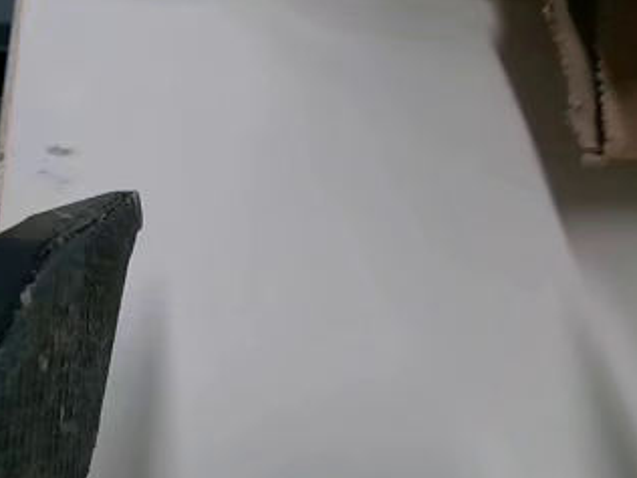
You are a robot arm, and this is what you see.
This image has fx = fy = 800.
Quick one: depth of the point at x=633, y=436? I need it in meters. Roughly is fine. 0.14
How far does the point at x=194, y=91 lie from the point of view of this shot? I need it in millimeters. 164
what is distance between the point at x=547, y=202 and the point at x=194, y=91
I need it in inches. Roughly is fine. 3
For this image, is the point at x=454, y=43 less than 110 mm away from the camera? nope
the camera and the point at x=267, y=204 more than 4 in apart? yep
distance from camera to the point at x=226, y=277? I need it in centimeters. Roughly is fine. 15
